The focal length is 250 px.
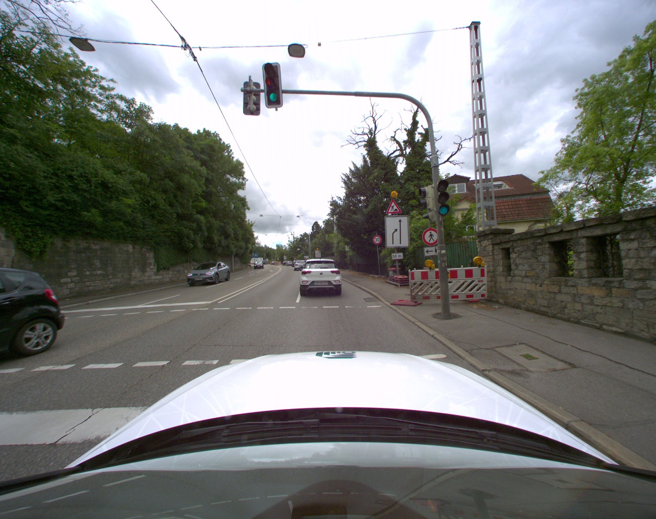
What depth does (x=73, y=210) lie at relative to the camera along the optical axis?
11495 millimetres

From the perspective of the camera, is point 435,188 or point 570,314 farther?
point 435,188

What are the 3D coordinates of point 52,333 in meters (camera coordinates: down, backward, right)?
(1.40, -4.61, -5.26)

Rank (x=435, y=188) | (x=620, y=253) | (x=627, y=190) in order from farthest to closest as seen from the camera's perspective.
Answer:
(x=627, y=190), (x=435, y=188), (x=620, y=253)

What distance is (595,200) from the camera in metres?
10.4

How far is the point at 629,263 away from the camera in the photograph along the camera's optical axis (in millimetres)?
3746

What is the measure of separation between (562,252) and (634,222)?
1617 millimetres

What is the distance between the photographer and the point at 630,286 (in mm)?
3769

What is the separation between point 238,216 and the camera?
118 feet

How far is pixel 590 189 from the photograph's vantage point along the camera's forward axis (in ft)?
33.6

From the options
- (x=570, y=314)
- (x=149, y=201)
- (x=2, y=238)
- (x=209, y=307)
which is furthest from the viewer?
(x=149, y=201)

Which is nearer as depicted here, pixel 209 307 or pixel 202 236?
pixel 209 307

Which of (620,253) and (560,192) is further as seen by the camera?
(560,192)

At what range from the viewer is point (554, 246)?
5201mm

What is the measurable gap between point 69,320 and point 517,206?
27411 millimetres

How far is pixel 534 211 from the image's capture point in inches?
814

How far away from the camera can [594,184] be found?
423 inches

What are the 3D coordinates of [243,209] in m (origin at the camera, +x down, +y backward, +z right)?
(-7.87, -40.28, -14.60)

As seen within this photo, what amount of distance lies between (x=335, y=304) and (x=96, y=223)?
43.4ft

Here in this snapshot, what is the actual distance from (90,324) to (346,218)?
1560 cm

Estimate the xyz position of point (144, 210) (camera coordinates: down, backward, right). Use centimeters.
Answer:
(-302, -1573, -1207)

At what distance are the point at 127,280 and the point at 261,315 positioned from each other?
13391mm

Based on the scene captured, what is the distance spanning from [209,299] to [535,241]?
409 inches
